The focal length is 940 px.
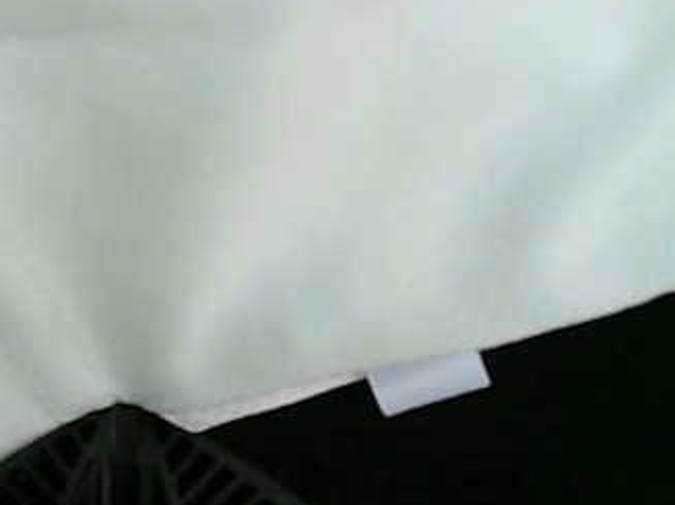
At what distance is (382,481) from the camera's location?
0.500 ft

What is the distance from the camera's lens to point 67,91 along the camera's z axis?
0.136 m

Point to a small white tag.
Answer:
(428, 382)

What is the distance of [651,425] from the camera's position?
0.159 m

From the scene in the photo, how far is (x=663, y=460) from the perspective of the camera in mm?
161

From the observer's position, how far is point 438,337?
0.524 feet
